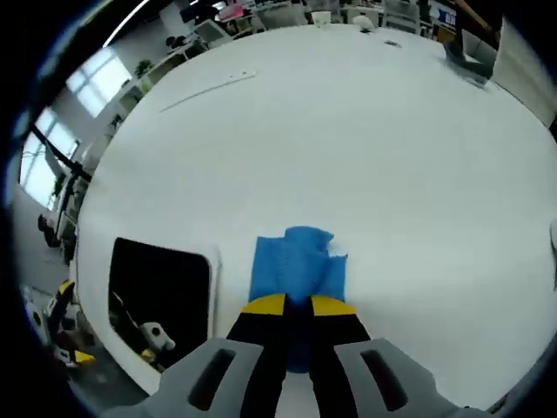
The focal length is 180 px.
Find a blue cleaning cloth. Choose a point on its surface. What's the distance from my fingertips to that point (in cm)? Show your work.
Where the fingertips would meet: pixel (304, 287), depth ~ 12.8 cm
Blue cleaning cloth: pixel (294, 266), depth ~ 11.1 cm
Forward = object depth - fingertip depth = 11.1 - 12.8 = -1.7 cm
Right of the fingertips ~ -0.8 cm
Down from the fingertips ~ -2.2 cm
Straight-line distance = sqrt(forward**2 + right**2 + down**2) = sqrt((-1.7)**2 + (-0.8)**2 + (-2.2)**2) = 2.9 cm
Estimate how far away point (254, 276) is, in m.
0.129
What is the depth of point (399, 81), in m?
0.213
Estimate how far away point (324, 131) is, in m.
0.190
